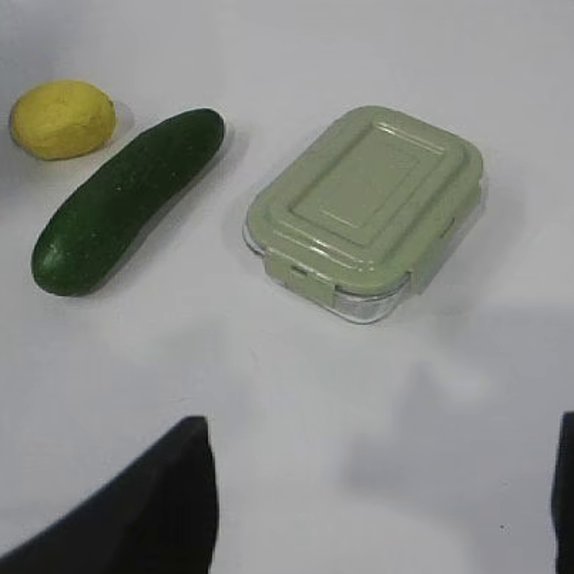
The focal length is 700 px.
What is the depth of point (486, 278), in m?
0.45
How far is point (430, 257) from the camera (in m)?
0.40
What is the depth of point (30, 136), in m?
0.47
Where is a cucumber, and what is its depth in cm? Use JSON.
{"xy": [96, 227], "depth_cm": 41.2}
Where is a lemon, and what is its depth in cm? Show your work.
Location: (61, 120)
Endpoints: (55, 82), (70, 157)
Size in the image = √((70 − 55)² + (157 − 82)²) = 76 px
Real size ≈ 5.0 cm
Depth = focal length × real size / size in the image = 700 × 5.0 / 76 = 46.1 cm
